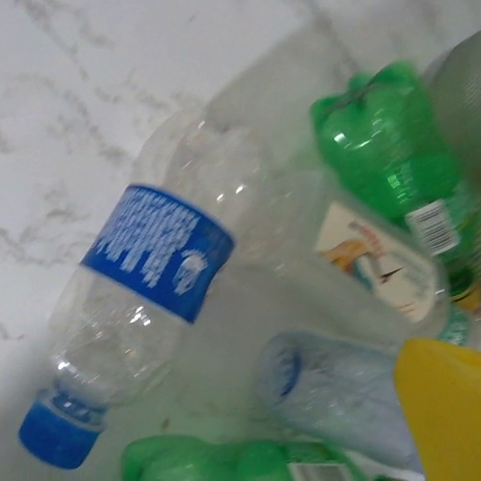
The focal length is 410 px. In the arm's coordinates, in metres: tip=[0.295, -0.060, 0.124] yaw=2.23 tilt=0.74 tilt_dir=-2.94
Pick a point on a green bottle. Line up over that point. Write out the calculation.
Green bottle: pixel (390, 156)
Where the gripper would land: (130, 329)
Gap right in the image: about 0.132 m
Gap up in the image: about 0.082 m
Image right, in the arm's axes = (cos(yaw), sin(yaw)) = (cos(2.23), sin(2.23)) = (-0.612, 0.790)
Image up, in the arm's axes = (-sin(yaw), cos(yaw)) = (-0.790, -0.612)
Move = gap right * image right + gap up * image up = 0.132 * (-0.612, 0.790) + 0.082 * (-0.790, -0.612) = (-0.146, 0.054) m
New position = tip + move = (0.295, -0.060) + (-0.146, 0.054) = (0.149, -0.006) m
Distance to move = sqrt((-0.146)^2 + 0.054^2) = 0.156 m
Lined up to begin with (within 0.02 m)? 0.156 >= 0.02, so no
